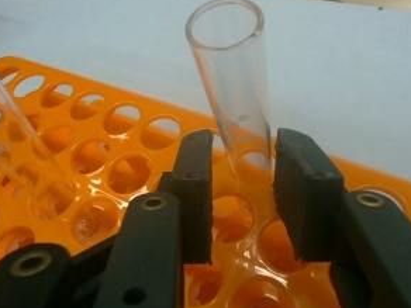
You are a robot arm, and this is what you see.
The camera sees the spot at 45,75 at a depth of 6.9 inches.
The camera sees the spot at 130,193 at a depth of 4.8 inches.
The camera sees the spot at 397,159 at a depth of 6.2 inches.
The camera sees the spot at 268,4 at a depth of 10.4 inches.
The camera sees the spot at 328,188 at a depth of 2.8 inches.
